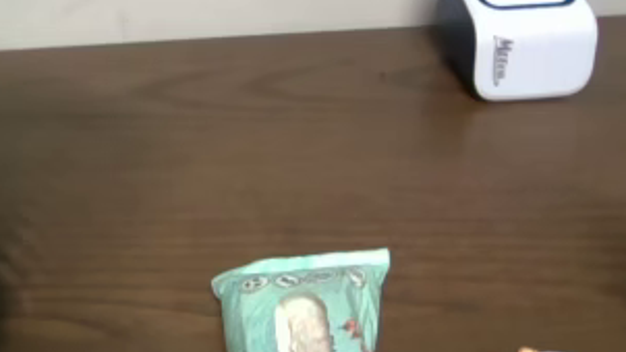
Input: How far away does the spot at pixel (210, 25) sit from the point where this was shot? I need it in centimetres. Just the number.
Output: 60.2
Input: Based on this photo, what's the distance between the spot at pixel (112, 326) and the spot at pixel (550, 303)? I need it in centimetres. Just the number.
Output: 21.3
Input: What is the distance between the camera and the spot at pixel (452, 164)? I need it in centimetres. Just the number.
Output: 44.3
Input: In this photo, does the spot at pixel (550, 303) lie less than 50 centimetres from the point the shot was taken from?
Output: yes
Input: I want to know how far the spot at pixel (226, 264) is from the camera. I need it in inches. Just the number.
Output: 14.1
